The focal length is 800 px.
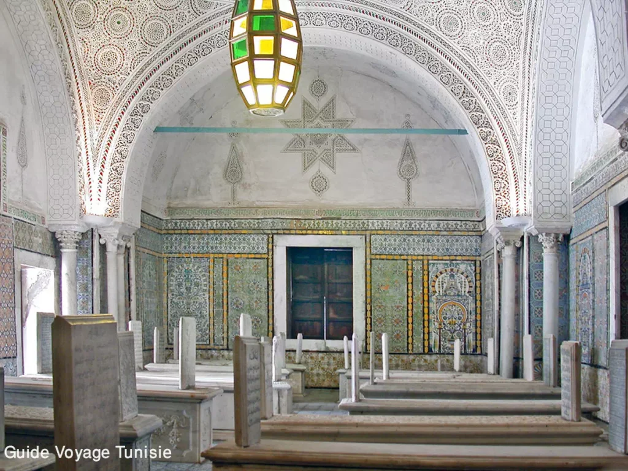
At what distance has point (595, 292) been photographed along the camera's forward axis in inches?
291

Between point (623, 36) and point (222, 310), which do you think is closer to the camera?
point (623, 36)

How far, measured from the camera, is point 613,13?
14.3 feet

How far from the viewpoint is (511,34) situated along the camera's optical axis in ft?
27.6

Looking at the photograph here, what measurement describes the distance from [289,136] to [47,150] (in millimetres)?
3706

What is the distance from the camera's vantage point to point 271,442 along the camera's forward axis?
4047mm

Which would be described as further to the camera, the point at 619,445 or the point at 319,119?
the point at 319,119

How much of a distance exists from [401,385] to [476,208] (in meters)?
4.66

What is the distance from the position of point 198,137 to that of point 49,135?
113 inches

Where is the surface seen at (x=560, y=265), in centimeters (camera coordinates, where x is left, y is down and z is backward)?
(-263, 32, -856)

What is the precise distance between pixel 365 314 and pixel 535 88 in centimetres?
432

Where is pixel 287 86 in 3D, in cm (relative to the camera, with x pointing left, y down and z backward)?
(16, -88, -472)

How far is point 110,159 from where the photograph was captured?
370 inches

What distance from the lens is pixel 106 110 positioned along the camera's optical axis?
9297 millimetres

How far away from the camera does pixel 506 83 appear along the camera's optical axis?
867 centimetres

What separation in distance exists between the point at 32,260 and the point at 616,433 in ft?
21.5

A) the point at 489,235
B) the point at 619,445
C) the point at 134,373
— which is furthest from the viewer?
the point at 489,235

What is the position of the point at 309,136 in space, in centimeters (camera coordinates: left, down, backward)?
(7, -143, -1159)

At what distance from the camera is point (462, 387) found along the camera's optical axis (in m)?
7.06

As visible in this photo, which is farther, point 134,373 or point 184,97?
point 184,97

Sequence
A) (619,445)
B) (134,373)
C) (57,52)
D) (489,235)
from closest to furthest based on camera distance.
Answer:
(619,445), (134,373), (57,52), (489,235)

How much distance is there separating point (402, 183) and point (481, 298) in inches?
77.2

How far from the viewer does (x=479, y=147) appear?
9.00m
